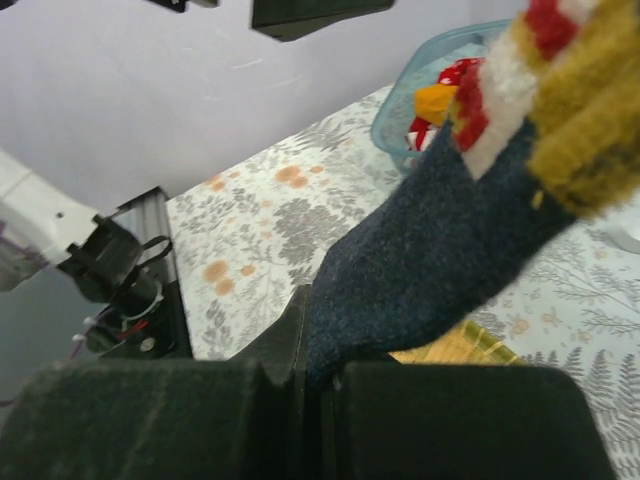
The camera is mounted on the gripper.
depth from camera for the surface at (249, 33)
68.1 cm
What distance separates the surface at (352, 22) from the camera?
73.3 cm
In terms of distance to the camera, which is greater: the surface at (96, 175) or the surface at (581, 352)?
the surface at (96, 175)
